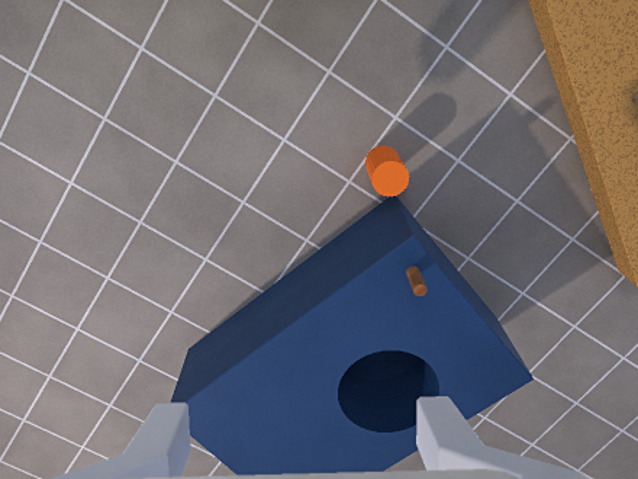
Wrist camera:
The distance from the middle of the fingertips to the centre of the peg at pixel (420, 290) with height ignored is 1.8 in.
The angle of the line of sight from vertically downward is 24°.
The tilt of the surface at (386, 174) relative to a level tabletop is 0°.
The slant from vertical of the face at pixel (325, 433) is 90°.
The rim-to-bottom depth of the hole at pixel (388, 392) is 1.3 in.
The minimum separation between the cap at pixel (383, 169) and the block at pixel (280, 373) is 0.3 in.
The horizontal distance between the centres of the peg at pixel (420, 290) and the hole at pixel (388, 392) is 2.2 in.
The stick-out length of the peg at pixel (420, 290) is 0.5 in.
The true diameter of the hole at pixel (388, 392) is 1.7 in.
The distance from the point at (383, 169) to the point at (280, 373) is 3.6 in.
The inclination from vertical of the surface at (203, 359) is 0°.
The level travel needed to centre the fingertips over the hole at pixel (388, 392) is 1.9 in.
